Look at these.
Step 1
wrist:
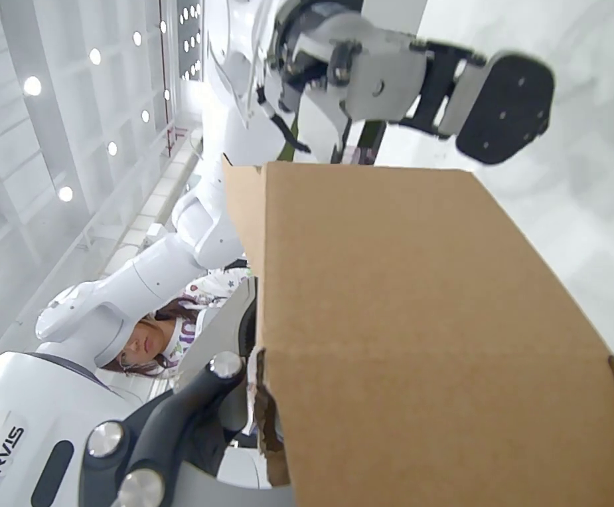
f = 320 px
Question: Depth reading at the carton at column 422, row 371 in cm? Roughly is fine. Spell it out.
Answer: Six centimetres.

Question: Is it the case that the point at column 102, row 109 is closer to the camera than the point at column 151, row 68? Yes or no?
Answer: Yes.

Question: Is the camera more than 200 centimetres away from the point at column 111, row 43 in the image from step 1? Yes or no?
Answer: Yes.

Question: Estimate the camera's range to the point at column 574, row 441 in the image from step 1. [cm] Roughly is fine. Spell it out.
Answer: Six centimetres.

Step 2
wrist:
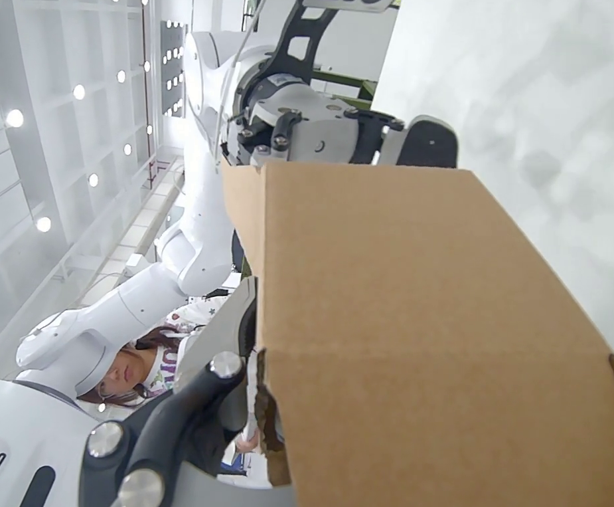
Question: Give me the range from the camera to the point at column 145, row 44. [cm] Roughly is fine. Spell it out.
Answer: Five hundred seventy-eight centimetres.

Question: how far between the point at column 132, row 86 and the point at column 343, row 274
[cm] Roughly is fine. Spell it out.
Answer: Seven hundred thirty-three centimetres.

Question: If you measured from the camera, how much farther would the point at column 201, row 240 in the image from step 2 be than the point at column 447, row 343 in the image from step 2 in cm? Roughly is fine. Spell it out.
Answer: Thirty-eight centimetres.

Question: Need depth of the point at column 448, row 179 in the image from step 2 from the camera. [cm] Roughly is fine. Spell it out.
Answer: Twelve centimetres.

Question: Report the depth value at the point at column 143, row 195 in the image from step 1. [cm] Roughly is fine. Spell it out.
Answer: Six hundred five centimetres.

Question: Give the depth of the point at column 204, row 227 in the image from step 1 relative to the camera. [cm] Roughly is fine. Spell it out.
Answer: Forty-five centimetres.

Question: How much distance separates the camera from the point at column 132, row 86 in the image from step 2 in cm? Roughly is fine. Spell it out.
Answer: Five hundred seventy-seven centimetres.

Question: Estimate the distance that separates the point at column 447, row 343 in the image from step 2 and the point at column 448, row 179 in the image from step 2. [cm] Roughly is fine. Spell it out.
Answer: Seven centimetres.

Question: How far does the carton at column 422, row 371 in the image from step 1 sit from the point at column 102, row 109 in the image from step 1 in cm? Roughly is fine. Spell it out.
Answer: Six hundred thirty centimetres.

